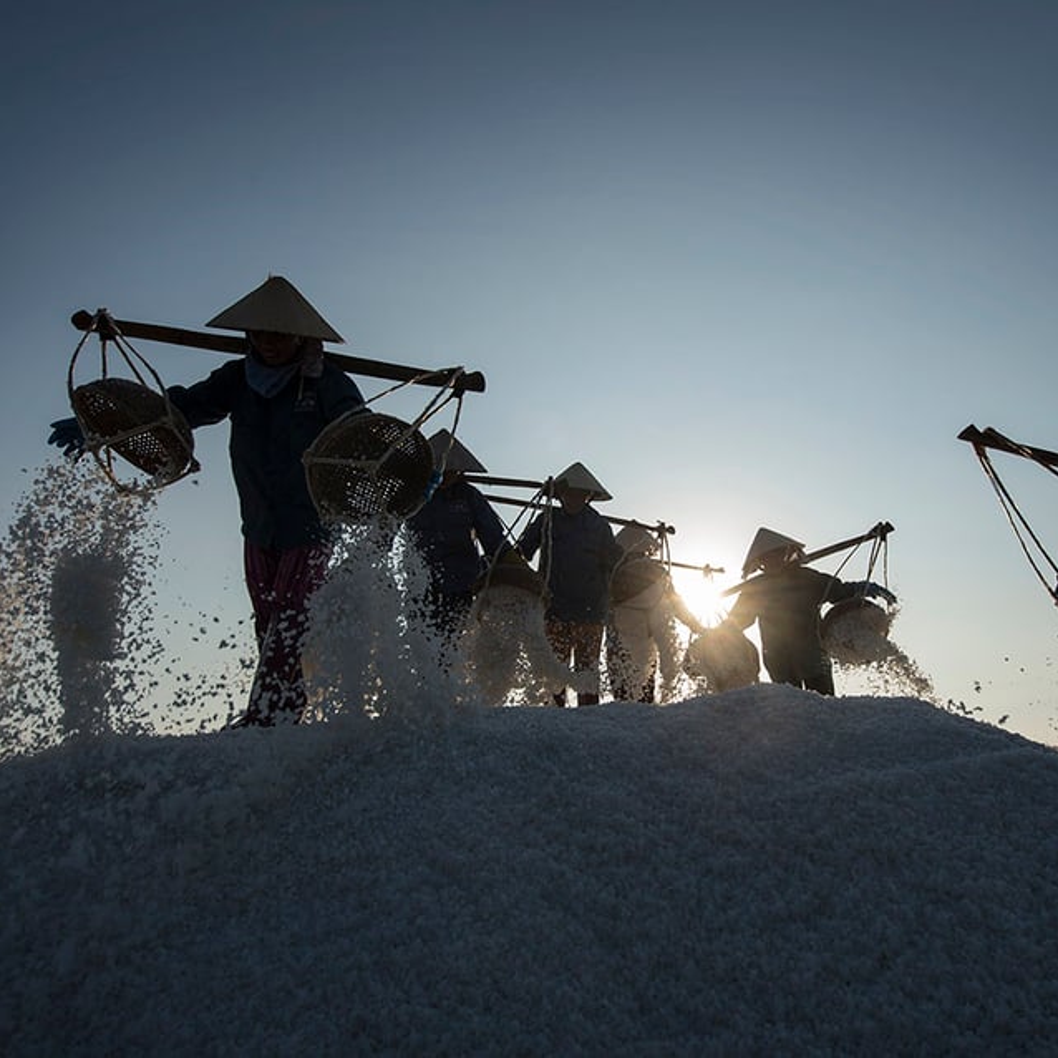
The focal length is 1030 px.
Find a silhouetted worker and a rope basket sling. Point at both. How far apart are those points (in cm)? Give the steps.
Silhouetted worker: pixel (269, 471), depth ≈ 329.5 cm
Rope basket sling: pixel (130, 417), depth ≈ 309.1 cm
Difference in the image plane ≈ 37.8 cm
Depth difference = 329.5 − 309.1 = 20.4 cm
Straight-line distance = √(difference in the image plane² + depth difference²) = √(37.8² + 20.4²) = 43.0 cm
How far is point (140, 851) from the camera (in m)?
1.926
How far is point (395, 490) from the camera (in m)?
3.119
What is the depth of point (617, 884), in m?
1.850
